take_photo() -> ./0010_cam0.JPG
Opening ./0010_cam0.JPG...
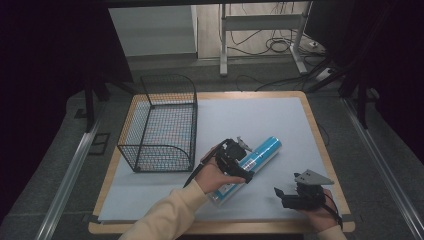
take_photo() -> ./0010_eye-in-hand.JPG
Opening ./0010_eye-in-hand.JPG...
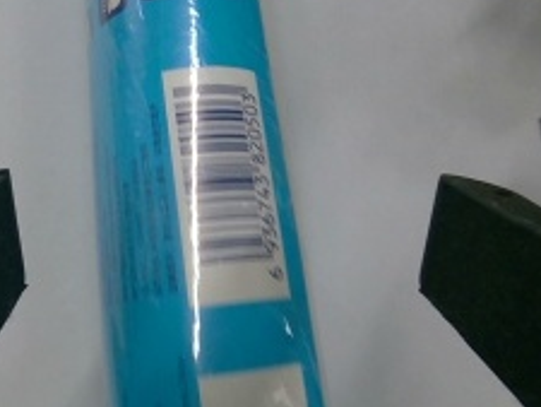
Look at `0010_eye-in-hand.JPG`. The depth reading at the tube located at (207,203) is 0.122 metres.
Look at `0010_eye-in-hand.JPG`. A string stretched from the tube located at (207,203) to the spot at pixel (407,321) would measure 0.099 metres.
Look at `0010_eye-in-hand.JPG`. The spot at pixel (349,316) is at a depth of 0.185 metres.
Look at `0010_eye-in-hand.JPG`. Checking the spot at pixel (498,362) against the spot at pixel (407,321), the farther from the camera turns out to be the spot at pixel (407,321).
